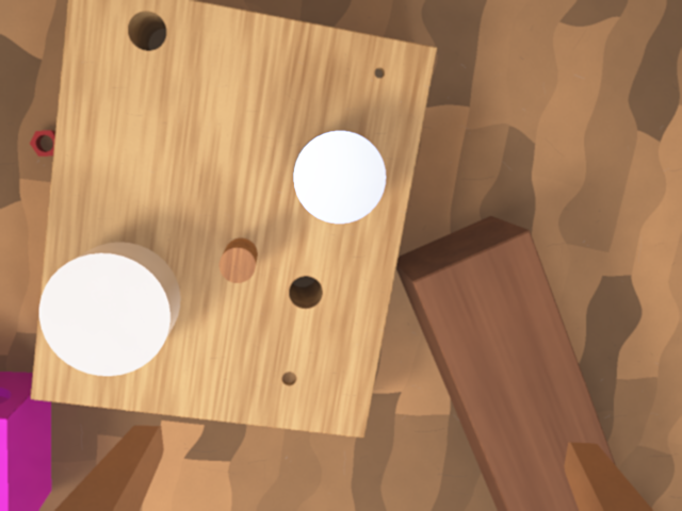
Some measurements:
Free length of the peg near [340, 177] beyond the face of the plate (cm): 3 cm
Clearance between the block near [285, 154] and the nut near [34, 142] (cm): 1 cm
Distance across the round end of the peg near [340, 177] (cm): 4 cm
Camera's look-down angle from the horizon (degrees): 78°
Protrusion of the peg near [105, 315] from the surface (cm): 3 cm
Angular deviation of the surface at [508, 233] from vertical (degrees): 1°
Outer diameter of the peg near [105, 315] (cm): 5 cm
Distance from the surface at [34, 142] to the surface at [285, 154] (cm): 13 cm
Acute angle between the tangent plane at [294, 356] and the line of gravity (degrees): 90°
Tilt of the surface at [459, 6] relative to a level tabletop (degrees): 0°
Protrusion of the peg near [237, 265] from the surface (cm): 3 cm
